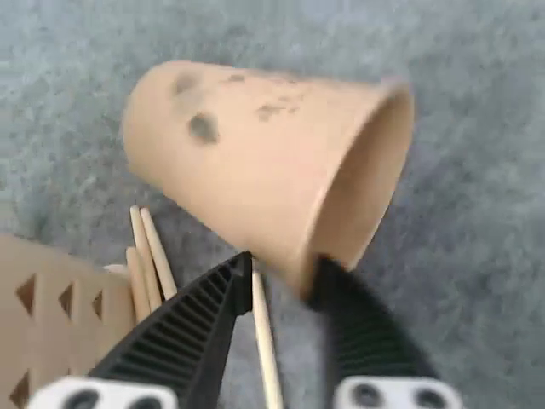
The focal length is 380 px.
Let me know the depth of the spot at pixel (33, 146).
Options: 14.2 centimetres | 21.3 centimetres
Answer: 21.3 centimetres
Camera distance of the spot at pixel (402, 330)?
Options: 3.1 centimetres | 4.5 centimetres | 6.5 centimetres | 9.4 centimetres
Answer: 9.4 centimetres
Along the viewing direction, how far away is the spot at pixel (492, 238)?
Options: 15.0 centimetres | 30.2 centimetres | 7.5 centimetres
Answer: 15.0 centimetres
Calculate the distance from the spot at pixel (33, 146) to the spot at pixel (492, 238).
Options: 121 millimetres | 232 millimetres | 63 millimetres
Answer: 232 millimetres
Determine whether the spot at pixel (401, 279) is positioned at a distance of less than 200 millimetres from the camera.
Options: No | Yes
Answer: Yes
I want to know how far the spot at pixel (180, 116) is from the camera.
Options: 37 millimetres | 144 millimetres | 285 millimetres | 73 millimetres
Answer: 144 millimetres
